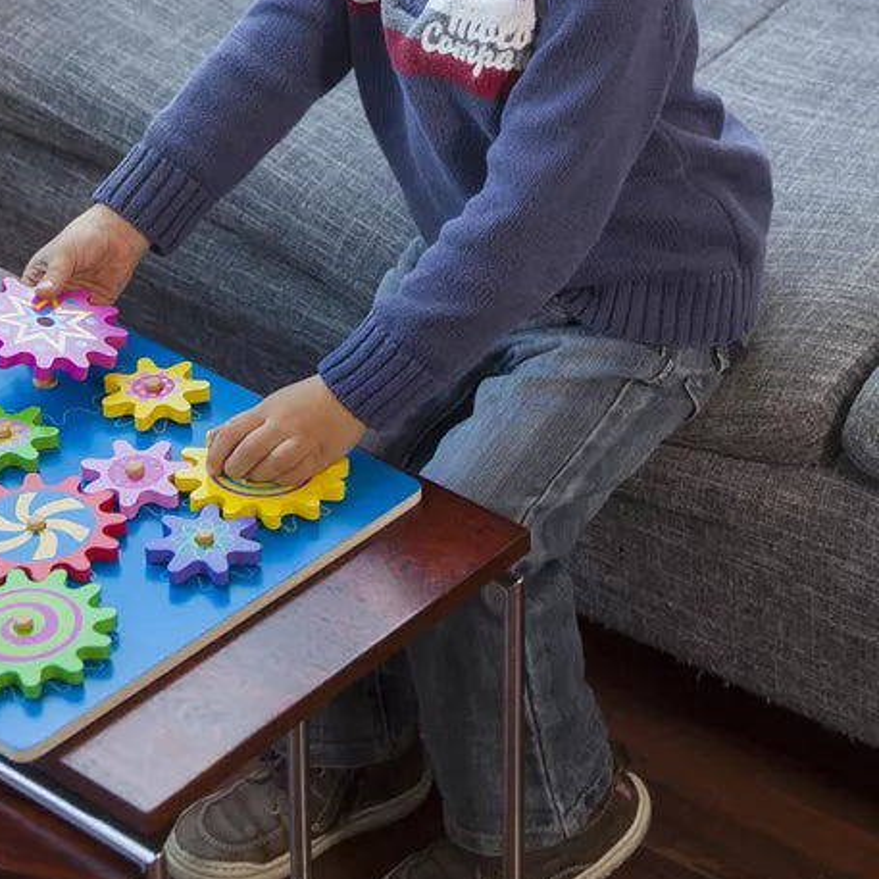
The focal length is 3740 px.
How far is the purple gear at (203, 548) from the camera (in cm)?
191.4
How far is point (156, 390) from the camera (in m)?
2.034
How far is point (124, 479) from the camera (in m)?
1.970
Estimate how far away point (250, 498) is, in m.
1.952
